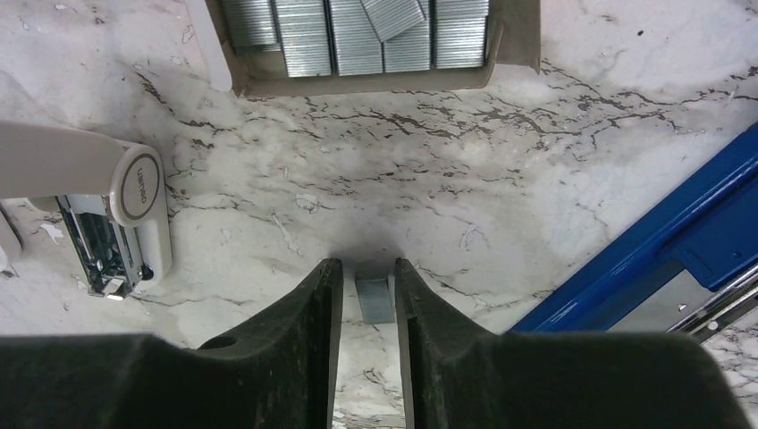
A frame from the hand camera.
Input: How far do I need to slide sideways to line up with the stapler @ (x=85, y=174)?
Output: left 6.9 cm
